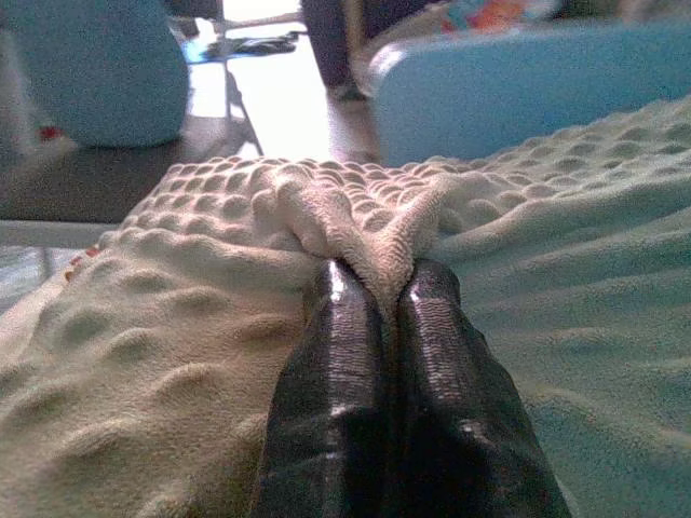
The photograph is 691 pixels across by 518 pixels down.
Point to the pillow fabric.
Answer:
[356, 216]

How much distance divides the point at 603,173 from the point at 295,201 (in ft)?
0.41

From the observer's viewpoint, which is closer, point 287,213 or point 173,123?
point 287,213

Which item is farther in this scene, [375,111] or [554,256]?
[375,111]

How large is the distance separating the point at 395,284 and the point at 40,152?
0.93 m

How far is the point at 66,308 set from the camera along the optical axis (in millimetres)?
106

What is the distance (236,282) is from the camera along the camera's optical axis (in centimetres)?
11.5

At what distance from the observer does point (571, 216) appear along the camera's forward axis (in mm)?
118

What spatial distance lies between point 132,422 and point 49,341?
0.04 meters

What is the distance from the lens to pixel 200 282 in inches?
4.60

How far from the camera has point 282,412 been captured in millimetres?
60

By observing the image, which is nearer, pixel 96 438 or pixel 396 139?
pixel 96 438

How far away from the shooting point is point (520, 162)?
0.21 m

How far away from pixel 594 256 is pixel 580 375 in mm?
35

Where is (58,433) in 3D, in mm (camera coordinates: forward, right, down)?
(76, -51, 30)

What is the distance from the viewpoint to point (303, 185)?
129mm

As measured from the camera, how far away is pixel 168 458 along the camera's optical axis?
0.239 ft

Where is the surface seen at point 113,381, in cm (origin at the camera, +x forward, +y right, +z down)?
(8.6, -4.6, 2.4)
